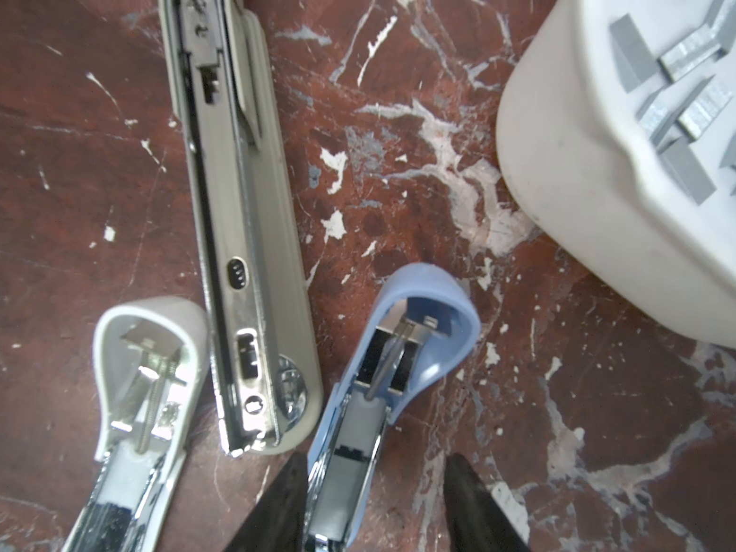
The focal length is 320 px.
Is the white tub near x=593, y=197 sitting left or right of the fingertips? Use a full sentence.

For alignment with the white tub near x=593, y=197, the direction of travel is right.

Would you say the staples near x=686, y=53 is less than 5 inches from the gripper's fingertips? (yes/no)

no

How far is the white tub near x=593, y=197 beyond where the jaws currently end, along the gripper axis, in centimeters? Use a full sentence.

The forward distance from the fingertips along the tool axis to the white tub near x=593, y=197 is 3 centimeters.

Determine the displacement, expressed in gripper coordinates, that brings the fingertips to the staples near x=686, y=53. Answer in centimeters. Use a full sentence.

Move the gripper 14 centimeters to the right, 11 centimeters up and 10 centimeters forward.

